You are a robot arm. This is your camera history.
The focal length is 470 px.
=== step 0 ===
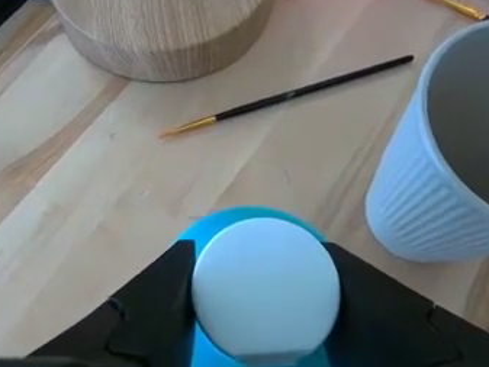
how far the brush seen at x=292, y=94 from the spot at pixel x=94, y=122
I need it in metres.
About 0.119m.
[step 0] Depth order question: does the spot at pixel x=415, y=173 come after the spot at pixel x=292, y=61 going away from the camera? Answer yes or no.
No.
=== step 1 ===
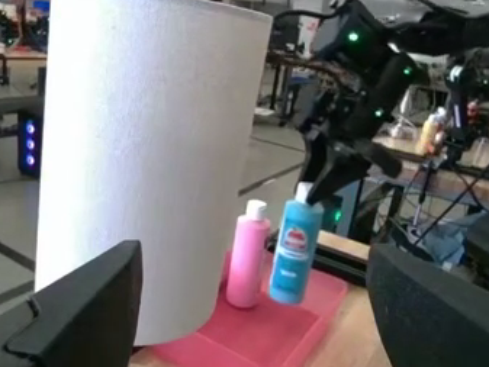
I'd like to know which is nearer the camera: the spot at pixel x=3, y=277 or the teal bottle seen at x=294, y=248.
The teal bottle seen at x=294, y=248.
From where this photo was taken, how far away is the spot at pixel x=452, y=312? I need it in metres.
About 0.076m.
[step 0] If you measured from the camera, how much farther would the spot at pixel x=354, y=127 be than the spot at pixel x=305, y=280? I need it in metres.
About 0.196m.
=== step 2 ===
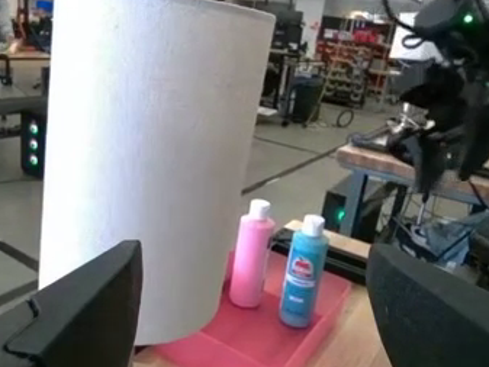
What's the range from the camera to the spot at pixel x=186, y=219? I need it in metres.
About 0.324m.
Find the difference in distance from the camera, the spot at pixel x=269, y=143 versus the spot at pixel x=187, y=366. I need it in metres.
About 4.681m.
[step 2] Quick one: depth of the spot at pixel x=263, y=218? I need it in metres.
About 0.678m.
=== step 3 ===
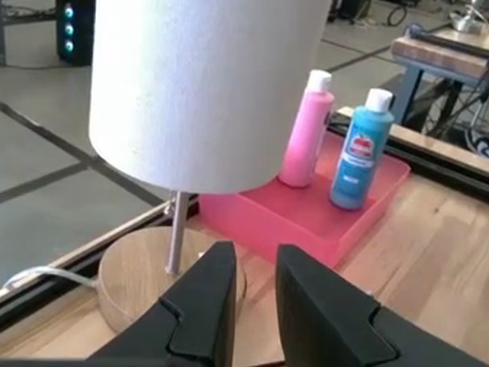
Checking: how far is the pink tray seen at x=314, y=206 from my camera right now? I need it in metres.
About 0.655m.
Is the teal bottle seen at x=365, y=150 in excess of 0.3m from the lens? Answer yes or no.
Yes.
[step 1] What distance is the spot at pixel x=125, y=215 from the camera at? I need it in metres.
About 0.309m.
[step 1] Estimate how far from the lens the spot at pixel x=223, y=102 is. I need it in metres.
About 0.309m.
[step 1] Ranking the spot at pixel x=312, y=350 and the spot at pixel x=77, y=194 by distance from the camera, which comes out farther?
The spot at pixel x=312, y=350.
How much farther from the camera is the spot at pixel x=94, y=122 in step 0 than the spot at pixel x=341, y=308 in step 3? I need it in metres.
0.200m.
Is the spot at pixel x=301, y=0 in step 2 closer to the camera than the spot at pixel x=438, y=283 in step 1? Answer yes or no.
No.
